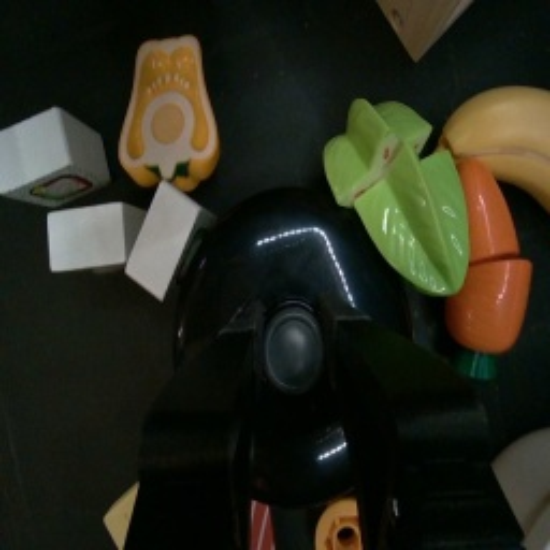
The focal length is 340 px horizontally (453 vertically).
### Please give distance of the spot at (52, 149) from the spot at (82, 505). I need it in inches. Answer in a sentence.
The real-world distance between the spot at (52, 149) and the spot at (82, 505) is approximately 6.7 in.

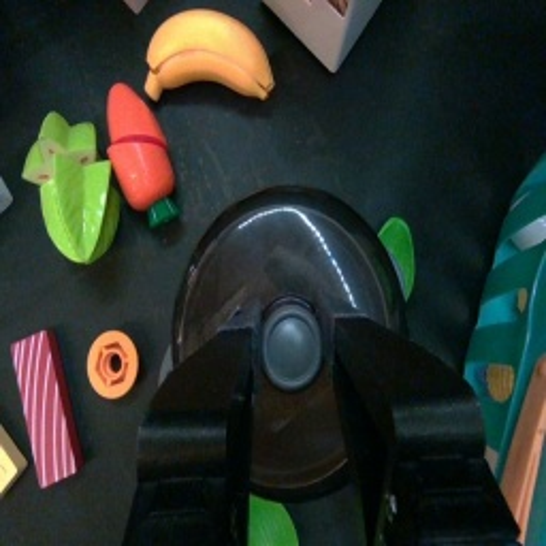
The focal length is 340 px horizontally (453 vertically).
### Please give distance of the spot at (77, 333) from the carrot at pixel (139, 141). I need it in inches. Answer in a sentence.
The real-world distance between the spot at (77, 333) and the carrot at pixel (139, 141) is approximately 4.5 in.

